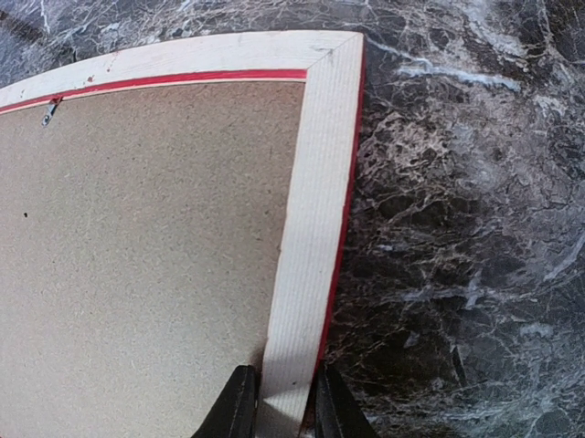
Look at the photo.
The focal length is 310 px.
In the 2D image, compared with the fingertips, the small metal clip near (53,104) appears higher.
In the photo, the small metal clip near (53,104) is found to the left of the gripper.
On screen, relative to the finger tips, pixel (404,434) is lower.
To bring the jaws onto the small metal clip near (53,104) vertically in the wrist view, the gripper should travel 88 millimetres up.
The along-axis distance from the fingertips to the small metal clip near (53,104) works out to 82 millimetres.
